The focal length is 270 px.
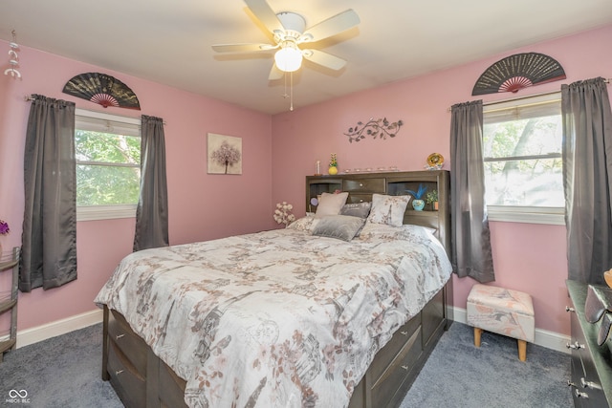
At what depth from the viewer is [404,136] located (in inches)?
124

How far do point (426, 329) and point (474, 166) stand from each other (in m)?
1.60

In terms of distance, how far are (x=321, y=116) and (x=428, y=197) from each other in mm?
1904

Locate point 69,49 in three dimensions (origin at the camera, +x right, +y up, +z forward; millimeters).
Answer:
(-2151, 1408, 2438)

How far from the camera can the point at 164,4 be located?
1861 millimetres

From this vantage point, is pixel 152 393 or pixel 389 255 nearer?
pixel 152 393

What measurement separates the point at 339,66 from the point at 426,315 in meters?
2.11

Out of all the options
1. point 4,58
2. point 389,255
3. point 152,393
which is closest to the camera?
point 152,393

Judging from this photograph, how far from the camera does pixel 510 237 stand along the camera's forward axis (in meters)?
2.55

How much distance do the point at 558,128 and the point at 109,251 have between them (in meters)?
4.58

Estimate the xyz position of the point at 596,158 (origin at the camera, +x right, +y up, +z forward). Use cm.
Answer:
(227, 36, 210)

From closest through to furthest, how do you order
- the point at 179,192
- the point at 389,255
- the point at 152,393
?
the point at 152,393 < the point at 389,255 < the point at 179,192

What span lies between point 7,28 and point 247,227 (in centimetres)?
314

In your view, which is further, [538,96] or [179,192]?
[179,192]

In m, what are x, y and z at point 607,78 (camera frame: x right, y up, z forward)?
(2.37, 0.98, 2.11)

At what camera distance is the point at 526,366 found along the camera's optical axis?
6.86 ft

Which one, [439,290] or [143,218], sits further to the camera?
[143,218]

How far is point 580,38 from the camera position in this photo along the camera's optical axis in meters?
2.21

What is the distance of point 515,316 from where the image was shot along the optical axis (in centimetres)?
214

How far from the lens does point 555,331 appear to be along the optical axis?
93.0 inches

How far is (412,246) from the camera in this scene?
2215 millimetres

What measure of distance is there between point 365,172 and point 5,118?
141 inches

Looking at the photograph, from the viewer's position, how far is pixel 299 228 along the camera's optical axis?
3121 mm
